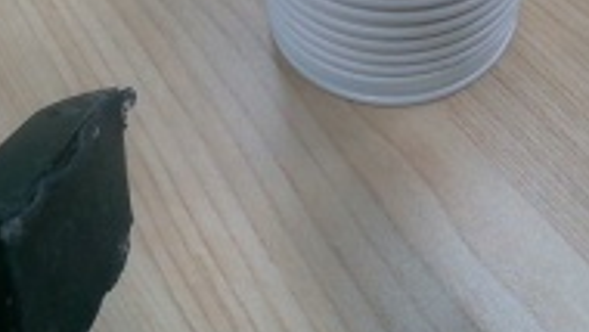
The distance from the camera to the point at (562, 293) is 15.7 centimetres.
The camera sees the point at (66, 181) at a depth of 7.7 centimetres.
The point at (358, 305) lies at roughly 16.0 centimetres from the camera.
